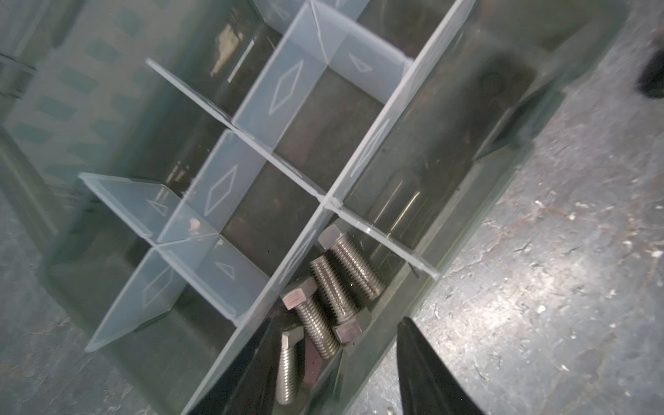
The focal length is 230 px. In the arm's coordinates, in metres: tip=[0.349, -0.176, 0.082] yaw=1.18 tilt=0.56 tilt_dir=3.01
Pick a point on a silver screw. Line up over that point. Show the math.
Silver screw: pixel (298, 294)
Going straight down, the gripper lands at: (348, 290)
Gap right in the picture: about -0.031 m
Gap up in the picture: about -0.001 m
Picture right, in the arm's axes = (cos(yaw), sin(yaw)) = (cos(1.18), sin(1.18)) = (0.381, 0.925)
Picture up, in the arm's axes = (-sin(yaw), cos(yaw)) = (-0.925, 0.381)
Move = gap right * picture right + gap up * picture up = -0.031 * (0.381, 0.925) + (-0.001) * (-0.925, 0.381) = (-0.011, -0.029) m
Target = tip + move = (0.349, -0.176) + (-0.011, -0.029) = (0.338, -0.205) m
Length of the move = sqrt((-0.011)^2 + (-0.029)^2) = 0.031 m
Lined up already (within 0.02 m)? 0.031 >= 0.02, so no
